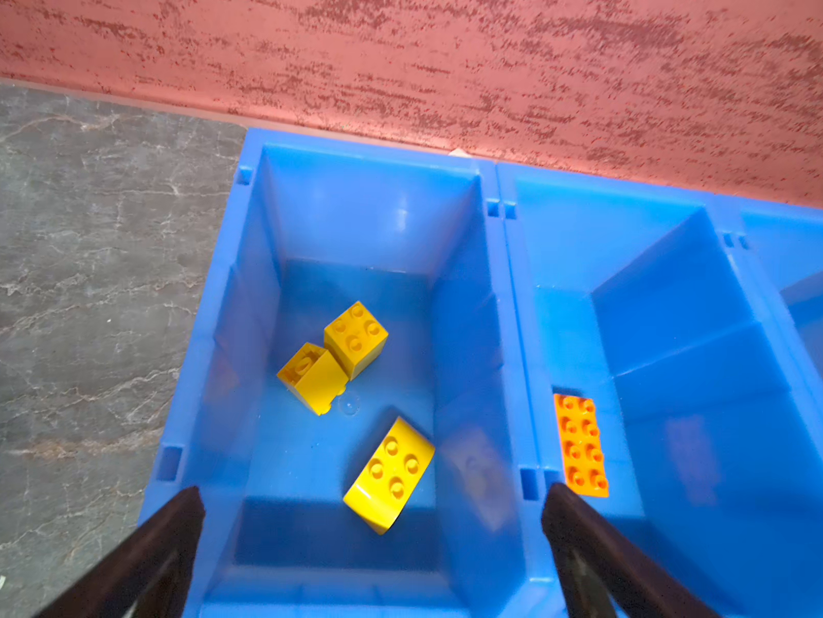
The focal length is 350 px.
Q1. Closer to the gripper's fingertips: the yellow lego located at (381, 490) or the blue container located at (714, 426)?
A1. The yellow lego

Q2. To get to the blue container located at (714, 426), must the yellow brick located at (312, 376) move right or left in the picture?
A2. Right

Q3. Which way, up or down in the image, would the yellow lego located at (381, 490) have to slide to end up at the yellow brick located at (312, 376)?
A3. Up

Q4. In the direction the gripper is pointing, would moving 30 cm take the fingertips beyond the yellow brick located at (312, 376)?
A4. Yes

